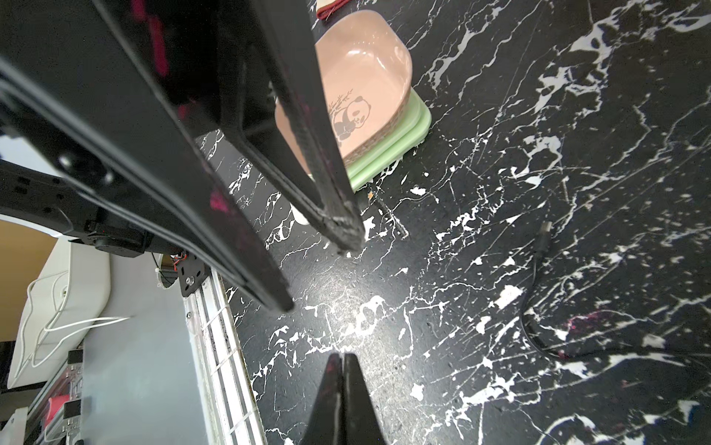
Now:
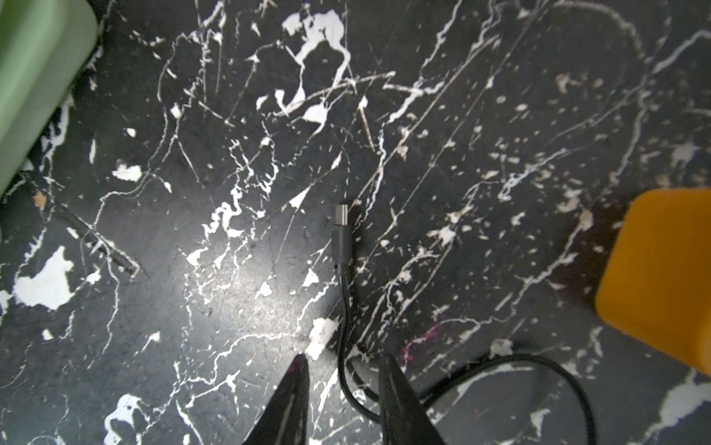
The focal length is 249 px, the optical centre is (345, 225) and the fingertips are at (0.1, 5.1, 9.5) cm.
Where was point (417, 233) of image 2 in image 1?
[592, 252]
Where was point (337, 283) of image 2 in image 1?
[527, 268]
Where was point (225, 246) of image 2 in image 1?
[460, 234]
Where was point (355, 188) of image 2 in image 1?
[551, 220]
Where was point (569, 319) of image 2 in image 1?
out of view
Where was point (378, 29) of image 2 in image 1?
[583, 146]
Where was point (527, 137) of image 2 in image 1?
[689, 212]
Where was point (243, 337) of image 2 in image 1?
[457, 283]
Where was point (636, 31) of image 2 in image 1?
out of view
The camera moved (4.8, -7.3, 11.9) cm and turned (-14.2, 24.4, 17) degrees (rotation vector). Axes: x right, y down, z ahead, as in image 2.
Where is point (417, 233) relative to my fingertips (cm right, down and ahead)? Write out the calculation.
Match in image 1: (592, 252)
Lens distortion: small
Without the rotation = (592, 252) rotated by (14.2, -24.4, -17) degrees = (432, 147)
Disparity in y = 147 - 233 = -86 px
Pixels from centre = 147 - 225 = -78 px
Depth = (focal length × move down - pixels from centre × move ahead) / disparity = (249 × (-7.3) - (-78) × 11.9) / (-86) = (-1817.7 - (-928.2)) / (-86) = -889.5 / (-86) = 10.3 cm
Right of the camera = (x - centre x) × depth / focal length = (417 - 345) × 10.3 / 249 = 3.0 cm
Down from the camera = (y - centre y) × depth / focal length = (233 - 225) × 10.3 / 249 = 0.3 cm
From the fingertips = (right, down, depth) - fingertips = (3.0, 0.3, 10.3) - (0.1, 5.1, 9.5) = (2.9, -4.8, 0.8) cm
Is that point where the fingertips would close? no
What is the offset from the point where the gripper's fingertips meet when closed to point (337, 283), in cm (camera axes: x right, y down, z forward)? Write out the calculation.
Match in image 1: (527, 268)
Lens distortion: small
Without the rotation = (527, 268) rotated by (14.2, -24.4, -17) degrees = (394, 172)
Disparity in y = 172 - 283 = -111 px
Pixels from centre = 172 - 225 = -53 px
Depth = (focal length × move down - pixels from centre × move ahead) / disparity = (249 × (-7.3) - (-53) × 11.9) / (-111) = (-1817.7 - (-630.7)) / (-111) = -1187 / (-111) = 10.7 cm
Right of the camera ≈ -0.3 cm
Down from the camera ≈ 2.3 cm
From the fingertips = (right, down, depth) - fingertips = (-0.3, 2.3, 10.7) - (0.1, 5.1, 9.5) = (-0.4, -2.8, 1.2) cm
Is that point where the fingertips would close? no
